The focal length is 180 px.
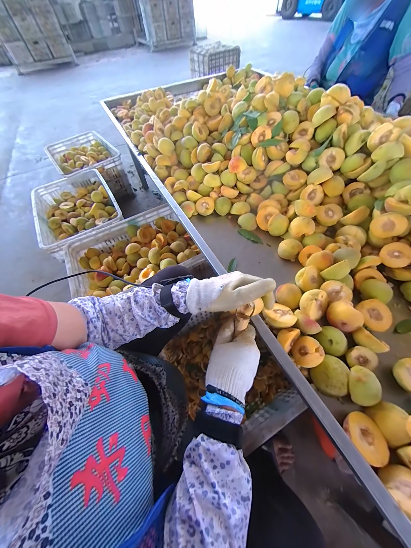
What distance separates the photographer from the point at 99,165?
42.71 inches

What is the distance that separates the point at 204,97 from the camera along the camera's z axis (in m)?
0.69

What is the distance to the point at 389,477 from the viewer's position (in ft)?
0.85

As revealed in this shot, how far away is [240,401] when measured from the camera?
10.62 inches

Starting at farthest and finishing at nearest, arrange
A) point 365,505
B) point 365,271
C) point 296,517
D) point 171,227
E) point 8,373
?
point 171,227 → point 365,505 → point 365,271 → point 296,517 → point 8,373

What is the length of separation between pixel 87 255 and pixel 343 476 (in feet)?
3.83

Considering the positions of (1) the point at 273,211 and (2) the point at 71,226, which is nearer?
(1) the point at 273,211

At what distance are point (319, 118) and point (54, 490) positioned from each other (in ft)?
2.75

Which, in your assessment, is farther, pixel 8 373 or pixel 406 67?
pixel 406 67

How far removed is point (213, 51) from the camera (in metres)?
1.45

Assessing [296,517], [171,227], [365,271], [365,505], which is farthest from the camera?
[171,227]

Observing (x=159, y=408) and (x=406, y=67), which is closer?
(x=159, y=408)

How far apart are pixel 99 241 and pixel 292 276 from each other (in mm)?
771

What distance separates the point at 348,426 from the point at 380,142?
0.62 metres

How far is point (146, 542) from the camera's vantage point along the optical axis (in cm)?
16.7

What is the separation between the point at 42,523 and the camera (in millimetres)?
129

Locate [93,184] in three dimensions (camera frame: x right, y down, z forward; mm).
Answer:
(-656, -524, 1079)

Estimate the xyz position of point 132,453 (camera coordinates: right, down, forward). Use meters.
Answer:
(-0.081, 0.200, 0.205)

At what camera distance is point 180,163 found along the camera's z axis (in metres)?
0.72

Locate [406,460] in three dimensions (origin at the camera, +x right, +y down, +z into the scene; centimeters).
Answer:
(28.4, 26.4, 26.0)

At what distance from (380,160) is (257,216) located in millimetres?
305

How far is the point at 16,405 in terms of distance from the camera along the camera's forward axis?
0.15 metres

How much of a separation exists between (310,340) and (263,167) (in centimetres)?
52.8
